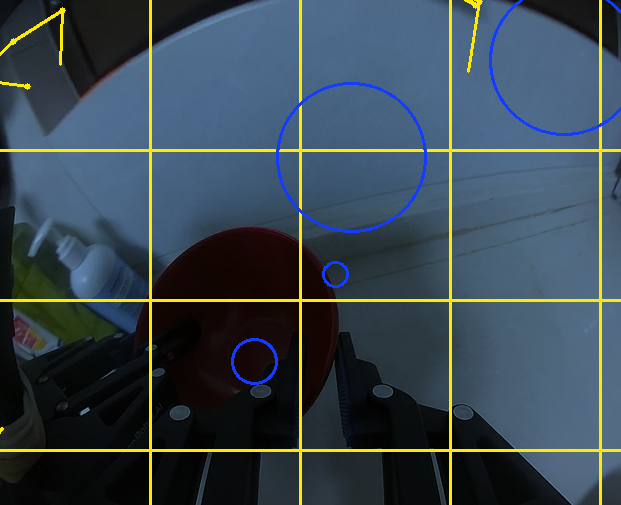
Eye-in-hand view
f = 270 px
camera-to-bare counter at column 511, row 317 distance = 17.9 cm
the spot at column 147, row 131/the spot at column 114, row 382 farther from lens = the spot at column 147, row 131
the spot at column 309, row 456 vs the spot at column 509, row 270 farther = the spot at column 509, row 270
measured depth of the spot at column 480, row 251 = 22.9 cm
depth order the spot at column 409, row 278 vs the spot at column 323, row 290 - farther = the spot at column 409, row 278
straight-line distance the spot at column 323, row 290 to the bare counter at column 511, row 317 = 18.2 cm
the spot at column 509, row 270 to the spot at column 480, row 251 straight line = 3.7 cm
